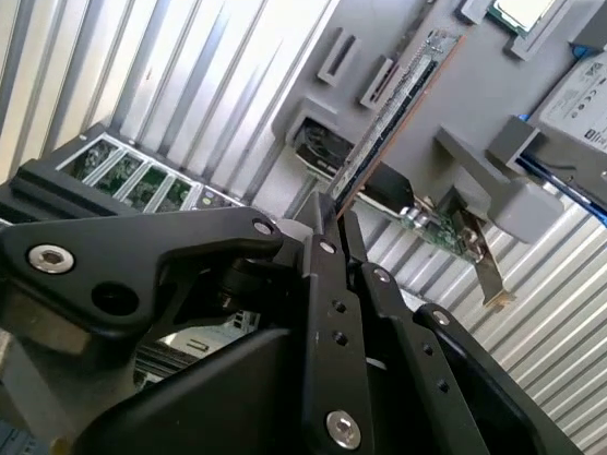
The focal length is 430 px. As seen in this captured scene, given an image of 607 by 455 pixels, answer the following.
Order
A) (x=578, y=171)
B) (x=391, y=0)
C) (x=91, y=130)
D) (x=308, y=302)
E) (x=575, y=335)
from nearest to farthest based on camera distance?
1. (x=308, y=302)
2. (x=578, y=171)
3. (x=391, y=0)
4. (x=91, y=130)
5. (x=575, y=335)

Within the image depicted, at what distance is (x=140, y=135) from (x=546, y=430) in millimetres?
336

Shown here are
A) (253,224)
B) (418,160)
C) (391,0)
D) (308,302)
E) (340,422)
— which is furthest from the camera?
(418,160)

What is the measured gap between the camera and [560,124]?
30.2 cm

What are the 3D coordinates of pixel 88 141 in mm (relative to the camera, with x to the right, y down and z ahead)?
(-154, -62, 311)

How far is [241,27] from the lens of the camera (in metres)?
0.312

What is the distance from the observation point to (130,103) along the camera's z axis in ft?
1.097

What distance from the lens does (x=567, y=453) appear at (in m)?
0.082

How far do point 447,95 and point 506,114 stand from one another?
52 millimetres

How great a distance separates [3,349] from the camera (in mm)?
67

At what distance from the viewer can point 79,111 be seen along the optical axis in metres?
0.336

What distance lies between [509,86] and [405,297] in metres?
0.203

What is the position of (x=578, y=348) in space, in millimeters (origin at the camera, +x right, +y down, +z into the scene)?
(302, 133, 464)

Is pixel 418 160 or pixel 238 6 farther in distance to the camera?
pixel 418 160

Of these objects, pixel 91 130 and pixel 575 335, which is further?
pixel 575 335

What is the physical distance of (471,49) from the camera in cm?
31.7

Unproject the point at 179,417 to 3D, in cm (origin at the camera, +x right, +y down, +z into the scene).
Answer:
(-1.7, 2.7, 6.0)

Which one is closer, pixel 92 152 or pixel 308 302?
pixel 308 302

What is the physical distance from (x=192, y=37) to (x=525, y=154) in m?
0.263

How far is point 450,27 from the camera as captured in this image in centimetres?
31.0

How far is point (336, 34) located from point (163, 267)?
27.7 cm

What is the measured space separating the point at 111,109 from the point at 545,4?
32.3 centimetres

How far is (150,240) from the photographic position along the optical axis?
8.3cm
